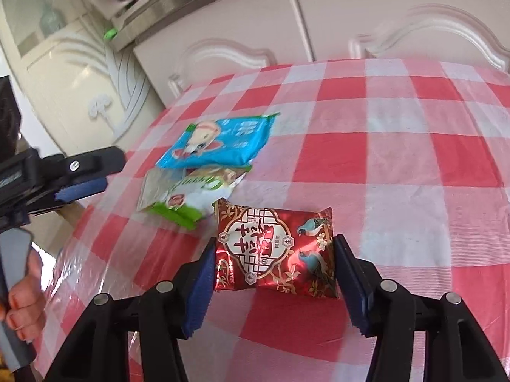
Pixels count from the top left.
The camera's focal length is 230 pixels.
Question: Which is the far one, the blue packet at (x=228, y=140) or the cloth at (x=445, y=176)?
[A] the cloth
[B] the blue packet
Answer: B

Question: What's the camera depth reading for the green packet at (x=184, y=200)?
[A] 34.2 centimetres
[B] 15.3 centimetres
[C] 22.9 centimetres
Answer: B

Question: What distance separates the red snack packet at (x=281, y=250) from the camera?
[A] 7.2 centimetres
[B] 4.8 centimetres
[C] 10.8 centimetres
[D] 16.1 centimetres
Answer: C

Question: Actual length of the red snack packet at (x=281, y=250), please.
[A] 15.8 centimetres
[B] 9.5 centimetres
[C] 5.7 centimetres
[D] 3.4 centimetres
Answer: C

